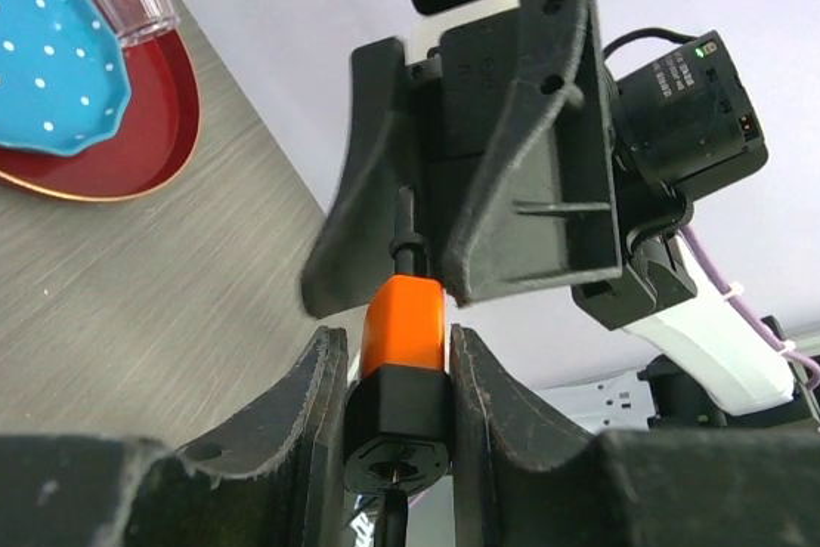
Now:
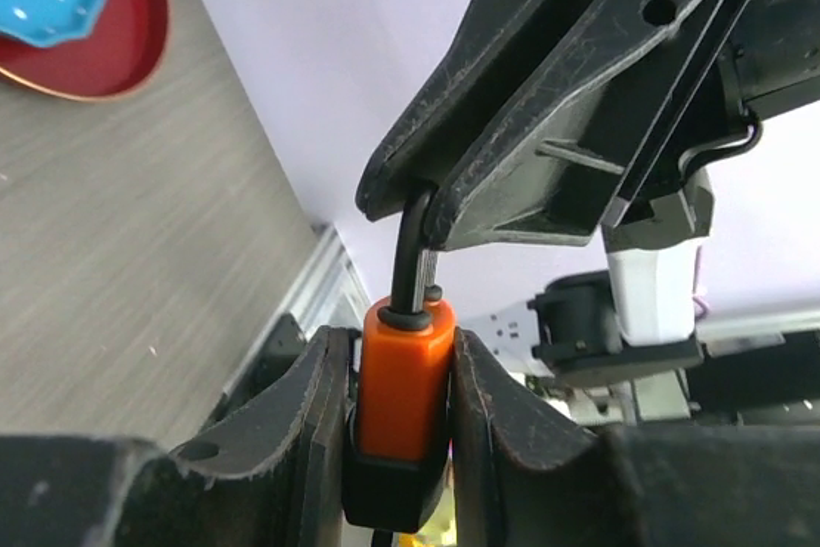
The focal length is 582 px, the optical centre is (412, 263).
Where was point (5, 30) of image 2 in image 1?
[33, 146]
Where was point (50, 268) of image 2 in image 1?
[102, 377]
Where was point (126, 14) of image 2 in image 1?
[155, 104]
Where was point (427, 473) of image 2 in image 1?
moved
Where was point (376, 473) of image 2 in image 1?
moved
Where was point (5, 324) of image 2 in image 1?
hidden
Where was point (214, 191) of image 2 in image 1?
[266, 265]
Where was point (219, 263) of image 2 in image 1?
[279, 339]
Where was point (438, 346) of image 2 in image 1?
moved
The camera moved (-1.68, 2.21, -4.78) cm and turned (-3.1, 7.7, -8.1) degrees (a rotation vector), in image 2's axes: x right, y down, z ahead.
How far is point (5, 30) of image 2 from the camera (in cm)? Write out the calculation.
Same point in image 1: (33, 146)
Lens distortion: small
Without the rotation = (33, 146) rotated by (3.1, -7.7, 8.1) degrees = (-71, 34)
Parallax in x = -71 - 5 = -76 px
Pixels from centre = -71 - 412 = -483 px
Depth = (focal length × move right - pixels from centre × move ahead) / parallax = (582 × (-1.68) - (-483) × (-4.78)) / (-76) = (-977.76 - 2308.74) / (-76) = -3286.5 / (-76) = 43.2 cm
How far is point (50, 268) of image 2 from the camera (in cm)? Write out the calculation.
Same point in image 1: (102, 377)
Lens distortion: small
Without the rotation = (102, 377) rotated by (3.1, -7.7, 8.1) degrees = (-16, 299)
Parallax in x = -16 - 50 = -66 px
Pixels from centre = -16 - 412 = -428 px
Depth = (focal length × move right - pixels from centre × move ahead) / parallax = (582 × (-1.68) - (-428) × (-4.78)) / (-66) = (-977.76 - 2045.84) / (-66) = -3023.6 / (-66) = 45.8 cm
